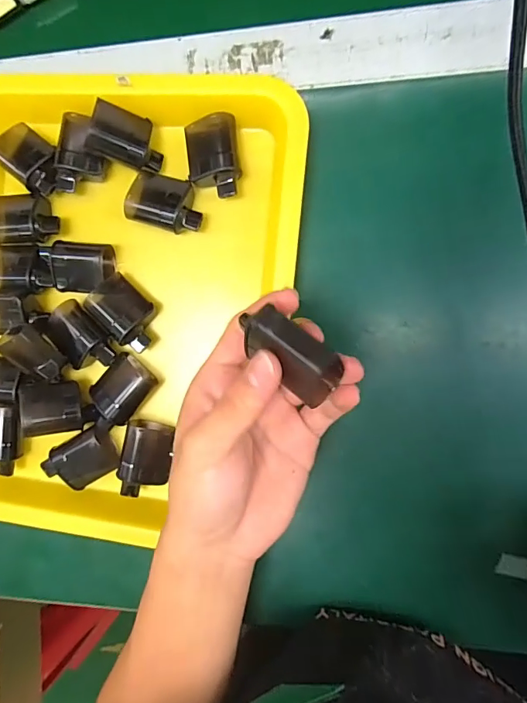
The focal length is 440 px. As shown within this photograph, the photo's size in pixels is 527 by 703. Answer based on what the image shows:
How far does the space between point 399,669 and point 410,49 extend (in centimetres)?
40.8

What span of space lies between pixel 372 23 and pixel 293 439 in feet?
0.961

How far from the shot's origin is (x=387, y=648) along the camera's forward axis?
0.958ft

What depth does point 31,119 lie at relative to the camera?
32.8cm

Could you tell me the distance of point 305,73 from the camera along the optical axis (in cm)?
31.5

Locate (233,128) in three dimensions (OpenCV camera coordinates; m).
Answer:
(-0.023, -0.159, 0.306)

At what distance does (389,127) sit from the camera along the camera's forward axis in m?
0.310

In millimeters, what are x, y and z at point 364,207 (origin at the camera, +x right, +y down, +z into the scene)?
(71, -106, 324)

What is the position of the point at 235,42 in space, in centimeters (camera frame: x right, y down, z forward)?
(-2.2, -23.0, 31.8)

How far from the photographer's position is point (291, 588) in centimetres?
33.9

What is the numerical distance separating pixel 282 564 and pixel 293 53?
0.378 metres

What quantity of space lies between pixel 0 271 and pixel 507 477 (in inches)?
15.90

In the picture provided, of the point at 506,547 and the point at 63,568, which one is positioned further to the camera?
the point at 63,568

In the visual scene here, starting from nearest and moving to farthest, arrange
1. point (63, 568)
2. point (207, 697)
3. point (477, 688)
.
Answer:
point (207, 697), point (477, 688), point (63, 568)

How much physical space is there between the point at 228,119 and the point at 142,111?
6.6 cm

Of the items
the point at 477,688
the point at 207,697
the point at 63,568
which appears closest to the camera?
the point at 207,697

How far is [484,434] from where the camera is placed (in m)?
0.318

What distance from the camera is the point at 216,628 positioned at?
26.0 centimetres

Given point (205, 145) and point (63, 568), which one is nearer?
point (205, 145)

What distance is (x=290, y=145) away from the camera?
11.36 inches

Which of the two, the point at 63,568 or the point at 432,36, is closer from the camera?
the point at 432,36

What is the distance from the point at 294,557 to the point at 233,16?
3.276 ft

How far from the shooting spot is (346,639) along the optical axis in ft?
0.966
